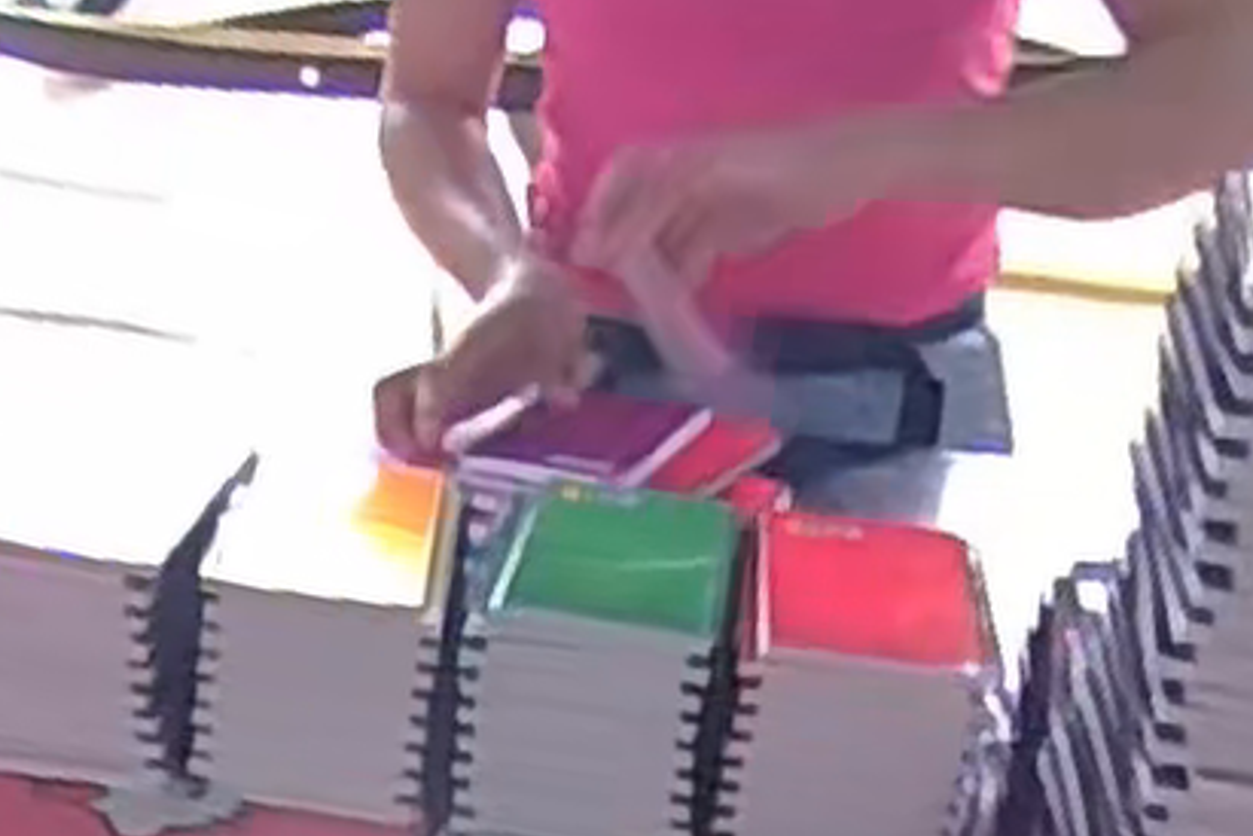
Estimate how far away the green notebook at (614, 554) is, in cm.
84.8
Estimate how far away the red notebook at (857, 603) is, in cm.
84.5
